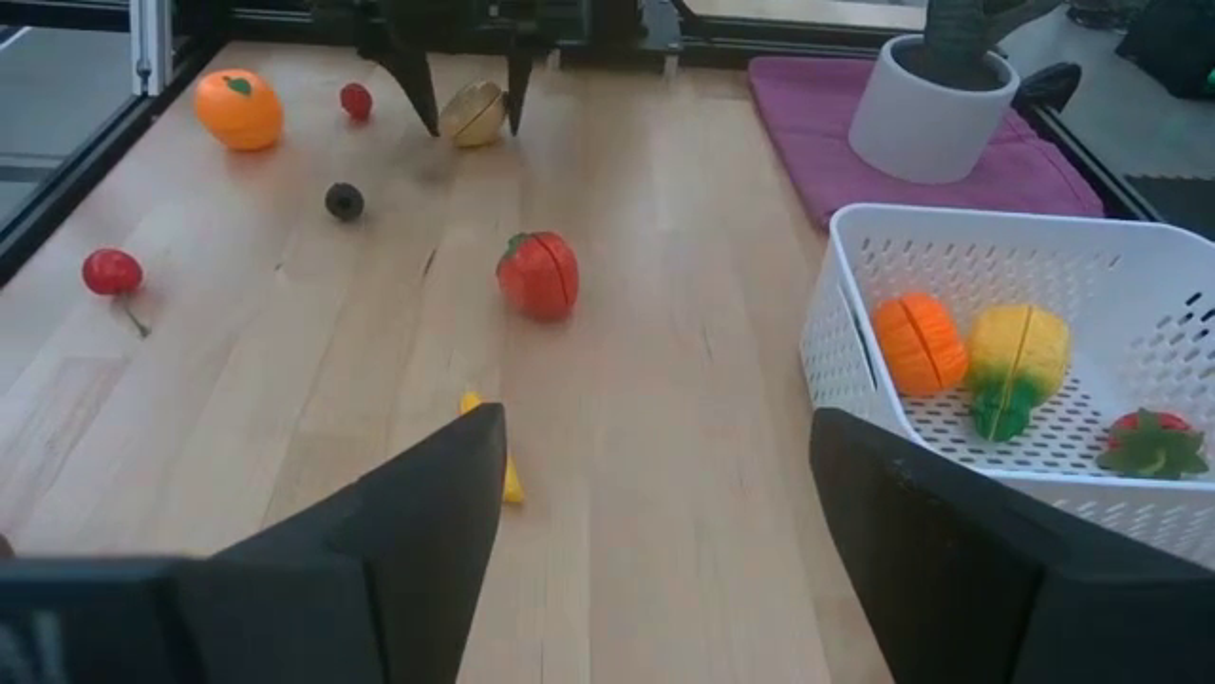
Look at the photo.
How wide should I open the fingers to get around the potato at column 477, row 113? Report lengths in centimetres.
roughly 4.5 cm
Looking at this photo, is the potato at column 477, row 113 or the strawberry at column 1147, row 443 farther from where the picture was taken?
the potato
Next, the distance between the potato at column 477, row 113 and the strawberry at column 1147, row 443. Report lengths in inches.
roughly 17.4 in
